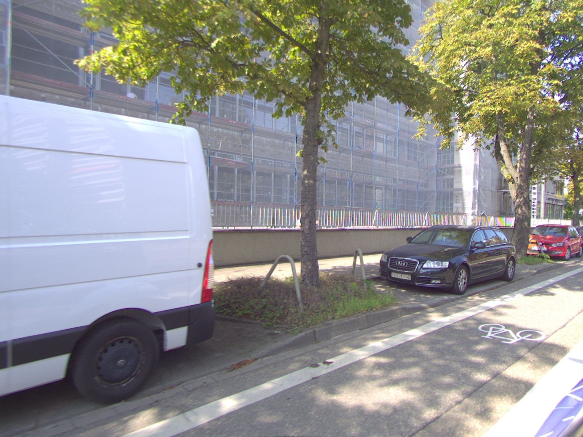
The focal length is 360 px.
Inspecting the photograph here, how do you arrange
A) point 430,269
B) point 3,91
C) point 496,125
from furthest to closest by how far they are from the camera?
point 496,125 > point 430,269 > point 3,91

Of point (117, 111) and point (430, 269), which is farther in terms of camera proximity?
point (430, 269)

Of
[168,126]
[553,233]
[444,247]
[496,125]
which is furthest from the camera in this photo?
[553,233]

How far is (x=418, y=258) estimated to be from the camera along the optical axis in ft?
25.2

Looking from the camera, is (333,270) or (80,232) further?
(333,270)

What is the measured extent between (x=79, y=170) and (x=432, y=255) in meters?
6.75

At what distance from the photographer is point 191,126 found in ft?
11.8

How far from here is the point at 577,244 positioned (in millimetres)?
15623

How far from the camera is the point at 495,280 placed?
30.6ft

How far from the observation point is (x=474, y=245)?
830cm

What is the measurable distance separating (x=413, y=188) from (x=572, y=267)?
17822 millimetres

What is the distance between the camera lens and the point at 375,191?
2618 centimetres

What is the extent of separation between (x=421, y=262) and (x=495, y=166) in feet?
108

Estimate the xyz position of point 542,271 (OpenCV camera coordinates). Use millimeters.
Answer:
(7737, 1586, 11255)

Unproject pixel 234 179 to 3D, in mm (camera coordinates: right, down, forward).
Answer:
(-2913, -1904, 18275)

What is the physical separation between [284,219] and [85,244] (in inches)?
783

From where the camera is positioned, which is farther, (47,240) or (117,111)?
(117,111)

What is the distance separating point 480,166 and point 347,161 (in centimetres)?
1386

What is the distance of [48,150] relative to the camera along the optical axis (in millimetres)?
2746

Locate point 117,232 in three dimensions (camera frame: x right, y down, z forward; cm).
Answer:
(-147, 12, 306)

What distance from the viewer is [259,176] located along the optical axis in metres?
19.4

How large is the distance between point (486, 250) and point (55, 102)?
28.6ft

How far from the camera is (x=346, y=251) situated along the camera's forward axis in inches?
501
